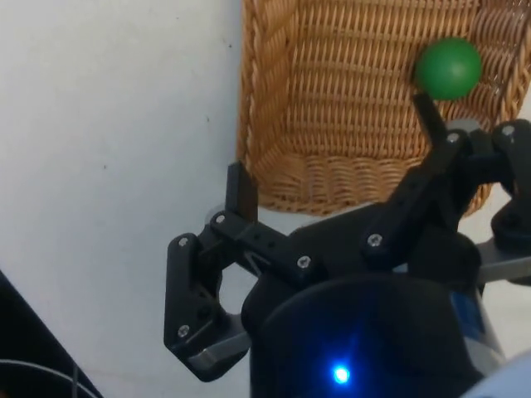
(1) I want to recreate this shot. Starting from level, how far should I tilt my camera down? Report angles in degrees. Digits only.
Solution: 53
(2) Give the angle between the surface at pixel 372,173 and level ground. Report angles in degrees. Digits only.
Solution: 67
